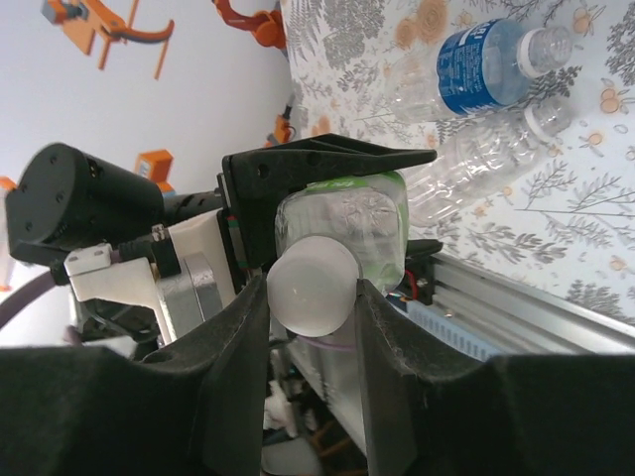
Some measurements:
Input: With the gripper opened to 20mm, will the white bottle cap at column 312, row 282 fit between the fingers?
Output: nope
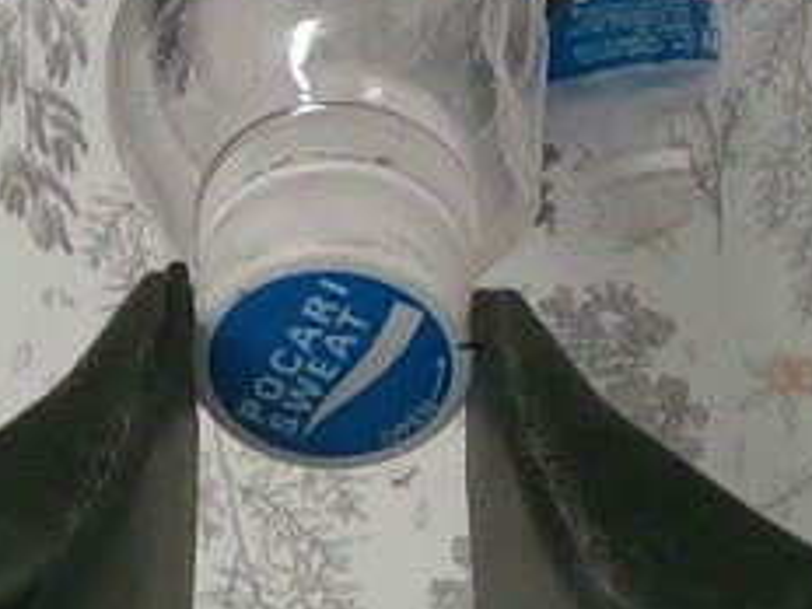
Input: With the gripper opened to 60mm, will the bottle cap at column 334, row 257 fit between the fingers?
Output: yep
